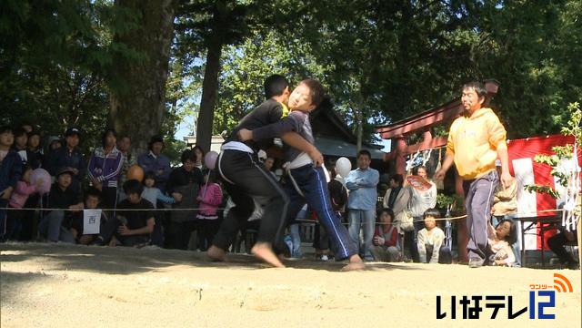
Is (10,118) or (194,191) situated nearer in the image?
(194,191)

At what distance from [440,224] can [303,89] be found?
8019 mm

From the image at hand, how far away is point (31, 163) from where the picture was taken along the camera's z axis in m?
9.54

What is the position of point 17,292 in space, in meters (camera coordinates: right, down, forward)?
(-1.66, 0.78, 4.09)

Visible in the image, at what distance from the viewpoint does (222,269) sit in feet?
18.4

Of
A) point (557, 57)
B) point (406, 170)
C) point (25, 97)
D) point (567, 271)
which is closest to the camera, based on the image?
point (567, 271)

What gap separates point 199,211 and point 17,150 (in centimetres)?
275

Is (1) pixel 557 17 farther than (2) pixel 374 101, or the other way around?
(2) pixel 374 101

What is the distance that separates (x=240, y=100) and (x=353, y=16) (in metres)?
25.2

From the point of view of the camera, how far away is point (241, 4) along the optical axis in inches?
752

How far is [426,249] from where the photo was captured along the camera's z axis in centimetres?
1046

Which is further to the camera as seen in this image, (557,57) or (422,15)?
(557,57)

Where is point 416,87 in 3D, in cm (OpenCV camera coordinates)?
(384, -231, 2048)

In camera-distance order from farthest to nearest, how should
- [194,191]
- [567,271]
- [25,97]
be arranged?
[25,97], [194,191], [567,271]

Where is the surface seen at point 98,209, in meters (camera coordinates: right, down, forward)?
(-2.76, 0.65, 9.66)

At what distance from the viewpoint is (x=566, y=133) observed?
303 inches

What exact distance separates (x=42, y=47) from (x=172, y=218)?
11.3ft

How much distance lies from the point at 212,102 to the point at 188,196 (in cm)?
1053

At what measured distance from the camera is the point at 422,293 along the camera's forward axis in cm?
445

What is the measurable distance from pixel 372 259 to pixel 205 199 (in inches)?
109

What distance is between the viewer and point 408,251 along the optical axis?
1204 centimetres

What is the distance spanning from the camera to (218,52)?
64.8 feet

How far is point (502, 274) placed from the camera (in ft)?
19.7
